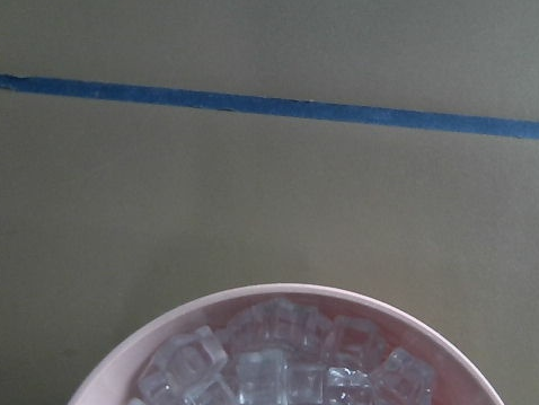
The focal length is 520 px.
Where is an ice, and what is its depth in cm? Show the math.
Location: (403, 380)
Edges: (375, 389), (431, 393)
Size in the image = √((431 − 375)² + (393 − 389)²) = 56 px
Real size ≈ 2.7 cm
Distance from the camera = focal length × real size ÷ size in the image = 520 × 2.7 ÷ 56 = 25.1 cm
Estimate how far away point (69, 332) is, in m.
0.307
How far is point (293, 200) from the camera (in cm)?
30.7
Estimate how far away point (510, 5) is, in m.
0.306
